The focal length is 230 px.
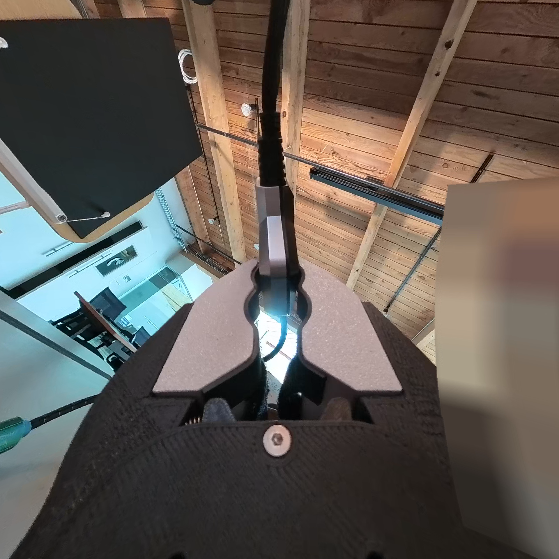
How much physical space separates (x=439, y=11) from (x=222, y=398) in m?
2.675

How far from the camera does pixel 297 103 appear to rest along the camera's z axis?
2.452 meters

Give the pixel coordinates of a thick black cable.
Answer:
(273, 90)

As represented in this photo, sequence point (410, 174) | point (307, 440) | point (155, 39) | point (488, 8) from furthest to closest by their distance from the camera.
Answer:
point (410, 174) → point (488, 8) → point (155, 39) → point (307, 440)

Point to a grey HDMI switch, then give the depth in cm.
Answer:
[271, 239], 11.1 cm

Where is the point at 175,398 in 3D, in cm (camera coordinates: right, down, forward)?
(-2.7, 3.1, 6.2)

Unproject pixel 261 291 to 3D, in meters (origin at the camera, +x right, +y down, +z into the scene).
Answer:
(-0.009, 0.006, 0.117)

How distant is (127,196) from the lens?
522mm

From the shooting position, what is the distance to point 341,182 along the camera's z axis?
236.2cm

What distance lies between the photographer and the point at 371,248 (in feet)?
10.336

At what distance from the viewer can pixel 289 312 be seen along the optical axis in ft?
0.398

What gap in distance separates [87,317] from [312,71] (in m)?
3.228

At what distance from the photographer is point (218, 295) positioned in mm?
97

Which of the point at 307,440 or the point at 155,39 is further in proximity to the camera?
the point at 155,39

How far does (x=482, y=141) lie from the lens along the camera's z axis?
1875 mm

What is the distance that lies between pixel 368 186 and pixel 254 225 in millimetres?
2531

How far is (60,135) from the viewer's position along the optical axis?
1.261 feet

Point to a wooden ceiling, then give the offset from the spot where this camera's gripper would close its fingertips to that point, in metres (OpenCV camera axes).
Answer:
[378,90], offset (0.876, -1.660, 1.934)

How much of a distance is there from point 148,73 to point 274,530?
28.45 inches

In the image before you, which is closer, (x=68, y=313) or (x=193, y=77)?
(x=193, y=77)
